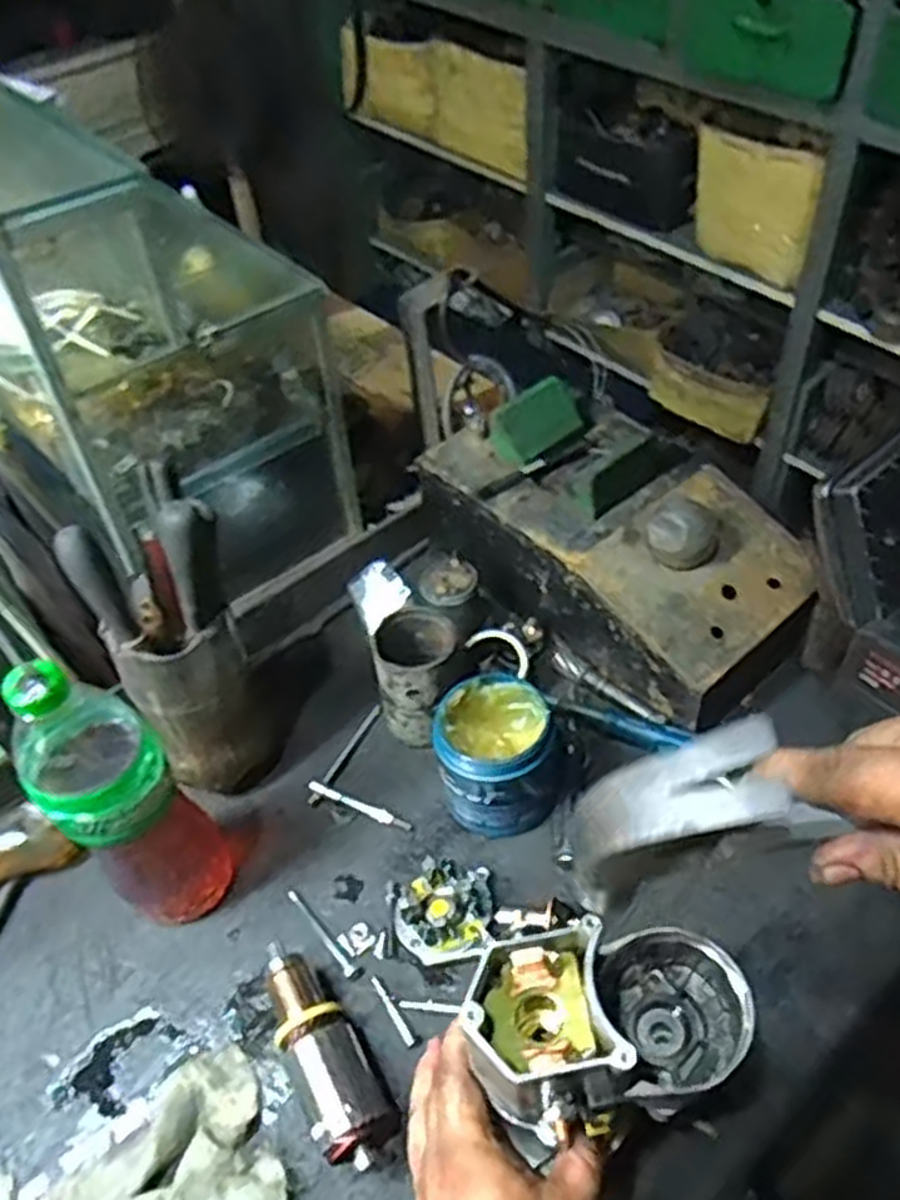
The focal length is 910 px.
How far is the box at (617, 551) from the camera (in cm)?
82.2
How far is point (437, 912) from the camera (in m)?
0.656
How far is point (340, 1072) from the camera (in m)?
0.590
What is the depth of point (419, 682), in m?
0.726
